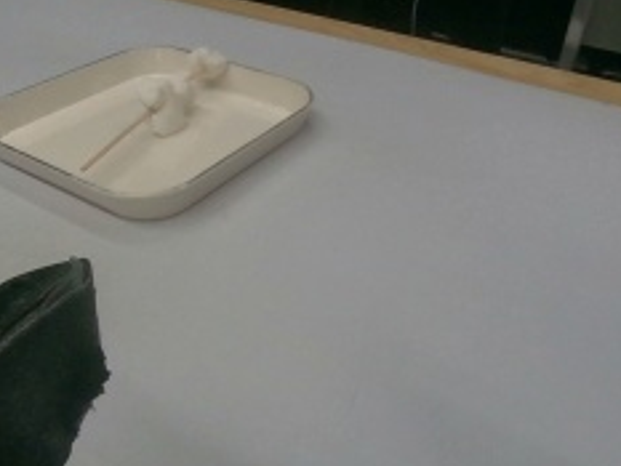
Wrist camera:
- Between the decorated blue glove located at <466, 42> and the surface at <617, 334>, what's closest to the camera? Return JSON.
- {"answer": null}
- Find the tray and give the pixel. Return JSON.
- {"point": [35, 105]}
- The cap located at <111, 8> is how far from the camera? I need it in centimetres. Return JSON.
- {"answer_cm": null}
